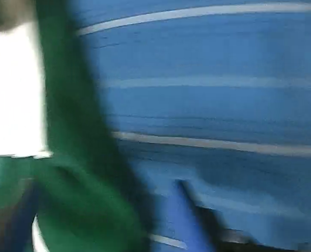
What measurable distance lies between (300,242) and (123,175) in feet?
0.42

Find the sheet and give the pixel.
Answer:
[277, 62]

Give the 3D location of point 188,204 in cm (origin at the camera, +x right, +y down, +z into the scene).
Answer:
(1.3, 3.1, 9.9)

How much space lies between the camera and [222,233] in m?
0.08

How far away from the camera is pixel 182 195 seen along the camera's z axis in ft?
0.35

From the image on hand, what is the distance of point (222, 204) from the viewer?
153 millimetres

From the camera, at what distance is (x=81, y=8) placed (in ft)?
0.55

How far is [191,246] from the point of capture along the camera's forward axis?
83 mm

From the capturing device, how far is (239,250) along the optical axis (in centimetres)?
7.5

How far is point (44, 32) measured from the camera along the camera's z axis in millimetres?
172

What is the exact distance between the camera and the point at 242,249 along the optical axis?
7.5 centimetres

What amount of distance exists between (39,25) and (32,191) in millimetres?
130

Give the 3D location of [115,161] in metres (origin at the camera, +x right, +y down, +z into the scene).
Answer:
(-0.026, 0.024, 0.173)
